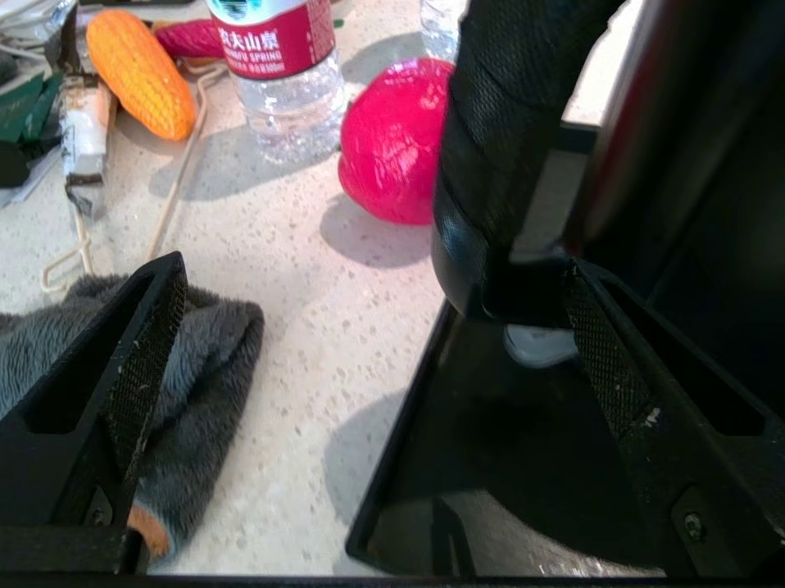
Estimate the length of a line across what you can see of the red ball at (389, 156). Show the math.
Real size ~ 7.4 cm
Edges: (380, 218), (403, 61)
Size in pixels = sqrt((403 - 380)**2 + (218 - 61)**2) = 159 px
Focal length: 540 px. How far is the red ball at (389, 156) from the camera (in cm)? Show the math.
Depth = focal length * real size / size in pixels = 540 * 7.4 / 159 = 25.1 cm
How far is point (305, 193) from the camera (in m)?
0.31
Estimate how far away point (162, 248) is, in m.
0.31
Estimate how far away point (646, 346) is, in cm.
9.6
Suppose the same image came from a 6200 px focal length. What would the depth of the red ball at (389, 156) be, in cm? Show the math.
Depth = focal length * real size / size in pixels = 6200 * 7.4 / 159 = 288.6 cm
